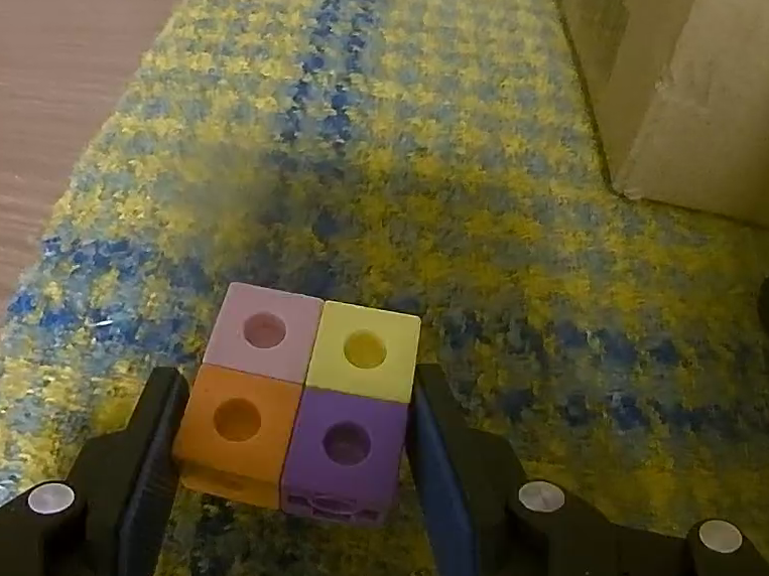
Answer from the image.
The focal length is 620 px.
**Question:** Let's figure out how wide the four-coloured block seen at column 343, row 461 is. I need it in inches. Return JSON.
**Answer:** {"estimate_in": 0.7}

